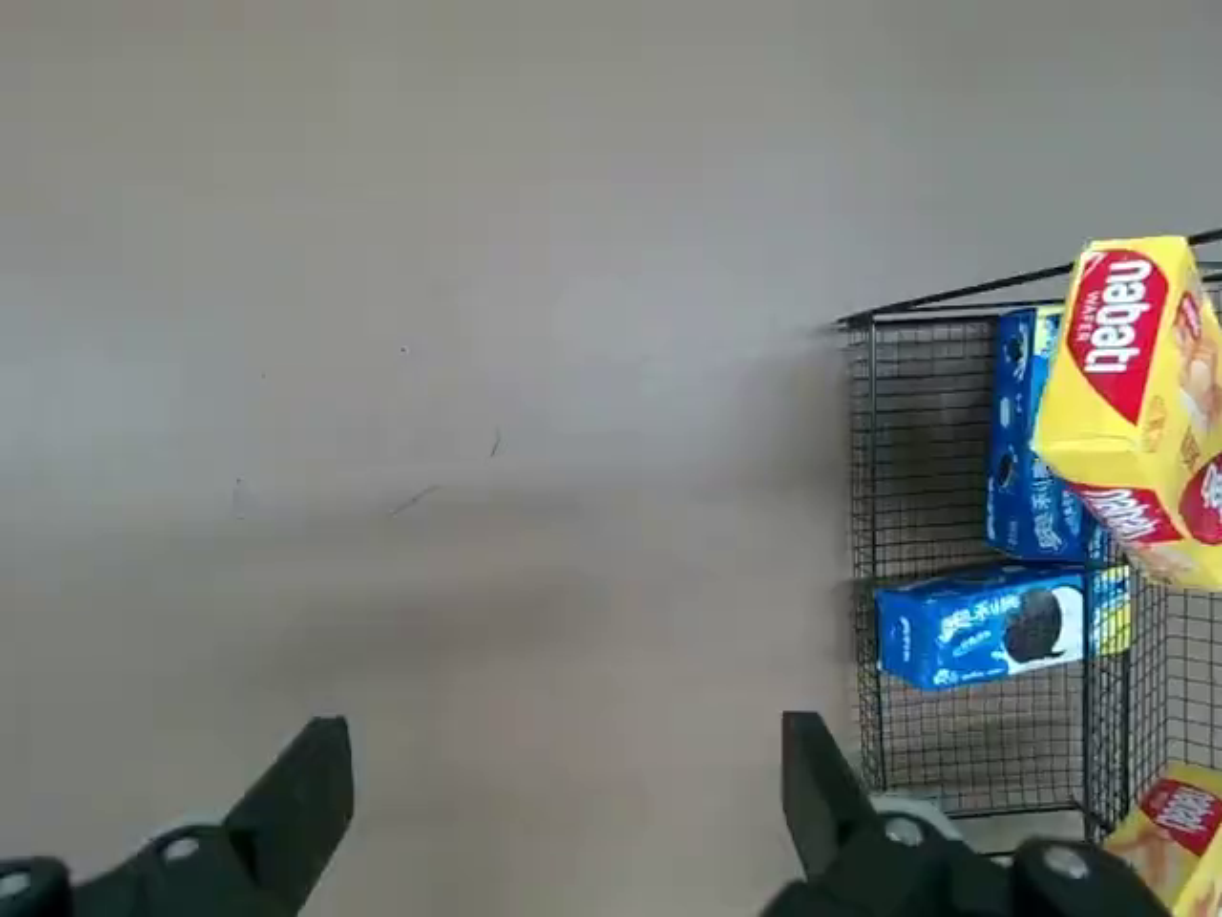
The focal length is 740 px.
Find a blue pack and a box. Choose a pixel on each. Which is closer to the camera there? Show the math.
Blue pack: pixel (990, 621), depth: about 47.4 cm
Box: pixel (1131, 409), depth: about 26.8 cm
Depths: 26.8 < 47.4
Closer: box
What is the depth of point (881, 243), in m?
0.549
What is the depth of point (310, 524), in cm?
55.7
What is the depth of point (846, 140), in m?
0.541
